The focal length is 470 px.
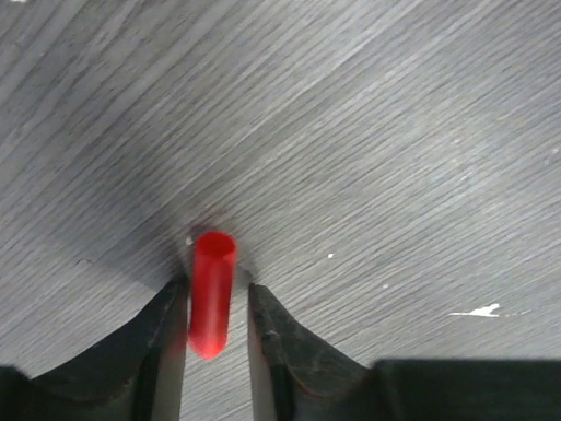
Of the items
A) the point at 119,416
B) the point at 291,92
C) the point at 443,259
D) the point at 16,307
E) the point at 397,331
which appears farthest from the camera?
the point at 397,331

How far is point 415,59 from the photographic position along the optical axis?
0.358ft

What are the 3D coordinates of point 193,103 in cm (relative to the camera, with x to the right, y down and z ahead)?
(-1.9, -2.3, 10.3)

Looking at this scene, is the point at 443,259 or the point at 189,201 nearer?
the point at 189,201

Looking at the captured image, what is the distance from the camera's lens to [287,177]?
0.408 feet

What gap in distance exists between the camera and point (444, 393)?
3.4cm

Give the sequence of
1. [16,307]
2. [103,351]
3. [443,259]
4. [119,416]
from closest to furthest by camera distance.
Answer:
[119,416] → [103,351] → [16,307] → [443,259]

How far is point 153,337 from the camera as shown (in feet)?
0.302

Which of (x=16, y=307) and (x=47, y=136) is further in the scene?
(x=16, y=307)

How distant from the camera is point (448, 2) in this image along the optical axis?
0.335ft

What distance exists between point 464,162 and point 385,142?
0.026 m

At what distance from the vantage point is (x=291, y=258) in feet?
0.483

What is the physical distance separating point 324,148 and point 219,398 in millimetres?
134

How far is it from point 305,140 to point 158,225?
4.5 centimetres

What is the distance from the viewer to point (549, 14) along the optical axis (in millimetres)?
110

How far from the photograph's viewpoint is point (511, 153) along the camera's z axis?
137mm

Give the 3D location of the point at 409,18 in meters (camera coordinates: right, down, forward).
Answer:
(0.026, -0.039, 0.102)

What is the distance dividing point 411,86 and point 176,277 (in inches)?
3.27

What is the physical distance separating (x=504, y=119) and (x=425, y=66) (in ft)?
0.100

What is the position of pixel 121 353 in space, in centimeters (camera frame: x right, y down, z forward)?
(-2.9, 2.6, 8.2)

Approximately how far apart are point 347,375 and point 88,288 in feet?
0.299

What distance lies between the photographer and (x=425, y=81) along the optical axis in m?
0.114

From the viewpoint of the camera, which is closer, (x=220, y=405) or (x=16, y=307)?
(x=16, y=307)
